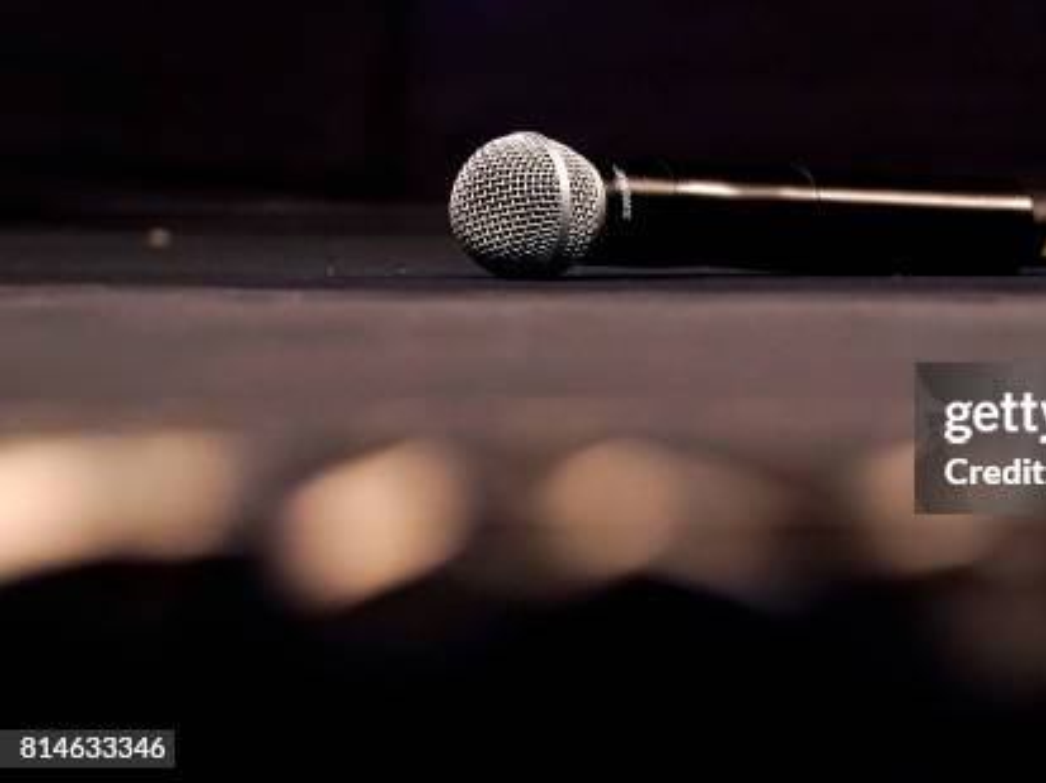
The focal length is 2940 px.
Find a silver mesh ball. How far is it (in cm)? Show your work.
Location: (525, 206)
Edge pixels: (449, 209), (604, 201)
Size in the image = sqrt((604 - 449)**2 + (209 - 201)**2) = 155 px
Physical size ~ 5.4 cm
Distance = focal length * physical size / size in the image = 2940 * 5.4 / 155 = 102.4 cm
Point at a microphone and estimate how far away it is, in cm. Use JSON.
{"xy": [748, 219], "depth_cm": 107.5}
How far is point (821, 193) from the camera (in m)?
1.089
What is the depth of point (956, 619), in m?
1.019
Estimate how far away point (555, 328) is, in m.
0.960
